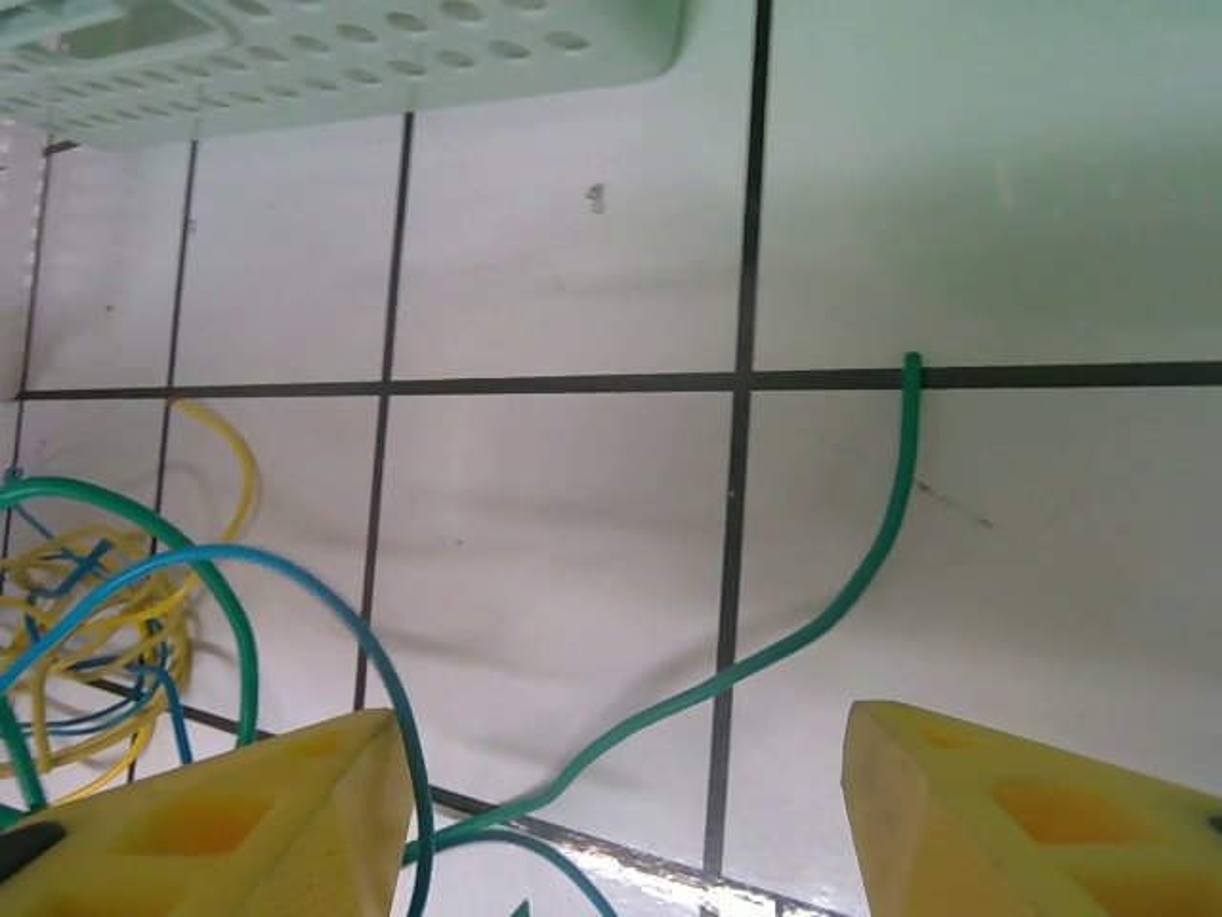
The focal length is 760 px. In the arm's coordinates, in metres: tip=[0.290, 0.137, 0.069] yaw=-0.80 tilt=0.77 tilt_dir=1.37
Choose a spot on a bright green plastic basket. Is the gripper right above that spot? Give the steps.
Bright green plastic basket: at (111, 75)
Going straight down, the gripper lands at: (775, 683)
Offset right in the picture ≈ -0.154 m
Offset up in the picture ≈ 0.154 m
Picture right, in the arm's axes = (cos(yaw), sin(yaw)) = (cos(-0.80), sin(-0.80)) = (0.697, -0.717)
Picture up, in the arm's axes = (-sin(yaw), cos(yaw)) = (0.717, 0.697)
Move = offset right × picture right + offset up × picture up = -0.154 × (0.697, -0.717) + 0.154 × (0.717, 0.697) = (0.003, 0.218) m
New position = tip + move = (0.290, 0.137) + (0.003, 0.218) = (0.293, 0.355) m
Length of the move = √(0.003² + 0.218²) = 0.218 m
Lined up (within 0.02 m)? 0.218 ≥ 0.02, so no
